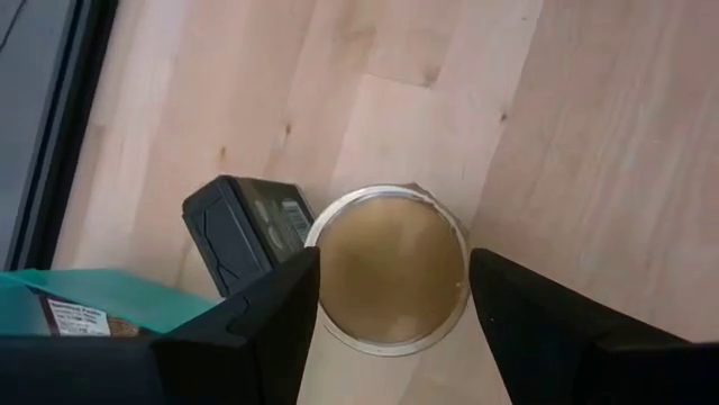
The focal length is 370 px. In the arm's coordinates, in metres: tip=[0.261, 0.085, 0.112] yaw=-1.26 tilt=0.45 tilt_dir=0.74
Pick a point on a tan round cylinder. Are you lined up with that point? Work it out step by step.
Tan round cylinder: at (391, 270)
Going straight down, the gripper lands at: (399, 265)
Gap right in the picture: about -0.003 m
Gap up in the picture: about -0.001 m
Picture right, in the arm's axes = (cos(yaw), sin(yaw)) = (cos(-1.26), sin(-1.26)) = (0.306, -0.952)
Picture up, in the arm's axes = (-sin(yaw), cos(yaw)) = (0.952, 0.306)
Move = gap right * picture right + gap up * picture up = -0.003 * (0.306, -0.952) + (-0.001) * (0.952, 0.306) = (-0.002, 0.003) m
Target = tip + move = (0.261, 0.085) + (-0.002, 0.003) = (0.259, 0.088) m
Length of the move = sqrt((-0.002)^2 + 0.003^2) = 0.004 m
Lined up (within 0.02 m)? 0.004 < 0.02, so yes
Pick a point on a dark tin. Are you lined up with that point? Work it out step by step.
Dark tin: at (243, 230)
Going straight down, the gripper lands at: (399, 265)
Gap right in the picture: about -0.073 m
Gap up in the picture: about 0.012 m
Picture right, in the arm's axes = (cos(yaw), sin(yaw)) = (cos(-1.26), sin(-1.26)) = (0.306, -0.952)
Picture up, in the arm's axes = (-sin(yaw), cos(yaw)) = (0.952, 0.306)
Move = gap right * picture right + gap up * picture up = -0.073 * (0.306, -0.952) + 0.012 * (0.952, 0.306) = (-0.011, 0.073) m
Target = tip + move = (0.261, 0.085) + (-0.011, 0.073) = (0.250, 0.158) m
Length of the move = sqrt((-0.011)^2 + 0.073^2) = 0.074 m
Lined up (within 0.02 m)? 0.074 >= 0.02, so no
